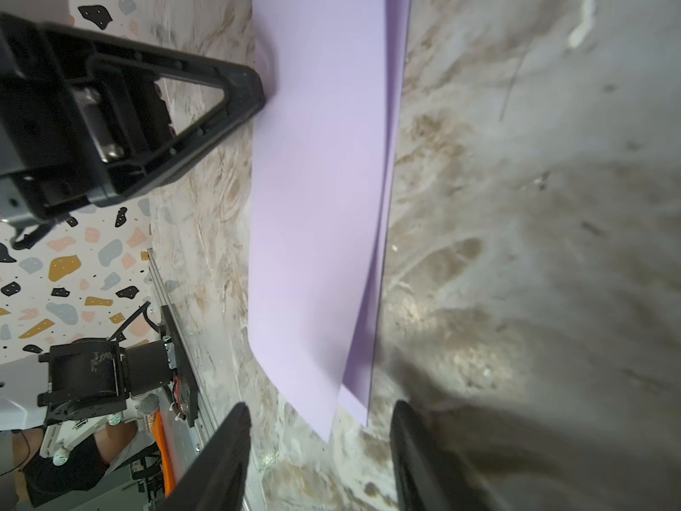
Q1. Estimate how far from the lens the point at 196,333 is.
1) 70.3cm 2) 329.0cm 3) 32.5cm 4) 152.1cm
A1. 3) 32.5cm

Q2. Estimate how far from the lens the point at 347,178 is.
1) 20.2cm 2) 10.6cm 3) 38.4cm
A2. 2) 10.6cm

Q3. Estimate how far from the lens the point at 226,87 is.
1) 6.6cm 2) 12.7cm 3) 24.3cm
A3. 2) 12.7cm

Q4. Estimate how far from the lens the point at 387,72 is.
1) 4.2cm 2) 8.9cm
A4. 2) 8.9cm

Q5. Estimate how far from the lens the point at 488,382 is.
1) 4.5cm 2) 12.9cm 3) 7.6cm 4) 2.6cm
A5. 3) 7.6cm

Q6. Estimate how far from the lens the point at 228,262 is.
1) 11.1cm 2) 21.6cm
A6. 2) 21.6cm

